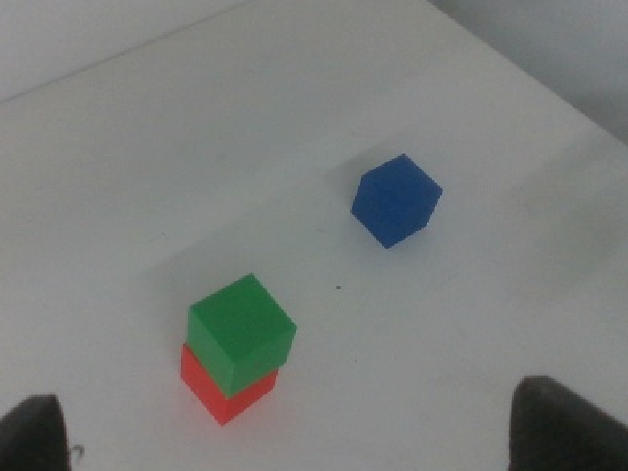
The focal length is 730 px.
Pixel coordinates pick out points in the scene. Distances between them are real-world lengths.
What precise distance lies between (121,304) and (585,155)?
0.51 metres

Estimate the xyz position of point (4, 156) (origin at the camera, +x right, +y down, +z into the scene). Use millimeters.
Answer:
(-292, -74, 673)

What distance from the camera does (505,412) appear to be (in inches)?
22.54

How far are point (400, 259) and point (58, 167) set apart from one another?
12.98 inches

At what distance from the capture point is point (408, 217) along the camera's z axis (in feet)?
2.09

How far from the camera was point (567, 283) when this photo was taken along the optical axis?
2.191ft

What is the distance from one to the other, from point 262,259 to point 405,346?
0.14 m

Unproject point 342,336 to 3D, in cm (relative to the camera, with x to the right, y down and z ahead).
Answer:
(2.4, 8.3, 59.7)

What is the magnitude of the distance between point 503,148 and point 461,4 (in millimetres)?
327

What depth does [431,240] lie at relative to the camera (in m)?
0.68

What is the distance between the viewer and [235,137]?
0.74 meters

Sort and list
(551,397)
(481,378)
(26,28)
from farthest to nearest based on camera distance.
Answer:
(26,28) → (481,378) → (551,397)

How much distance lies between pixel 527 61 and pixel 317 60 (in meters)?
0.31

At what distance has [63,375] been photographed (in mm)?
536

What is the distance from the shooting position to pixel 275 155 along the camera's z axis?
0.73 m

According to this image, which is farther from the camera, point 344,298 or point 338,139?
point 338,139

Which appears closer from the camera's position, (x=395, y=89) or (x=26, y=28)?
(x=26, y=28)

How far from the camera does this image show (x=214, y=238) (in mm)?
651

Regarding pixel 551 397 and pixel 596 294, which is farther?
pixel 596 294

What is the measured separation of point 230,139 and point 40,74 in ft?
0.63

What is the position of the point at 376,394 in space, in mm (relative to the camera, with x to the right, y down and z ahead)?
(48, 124, 566)

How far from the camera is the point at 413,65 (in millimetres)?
859

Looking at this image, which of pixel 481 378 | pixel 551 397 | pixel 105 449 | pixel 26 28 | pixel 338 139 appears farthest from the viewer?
pixel 338 139
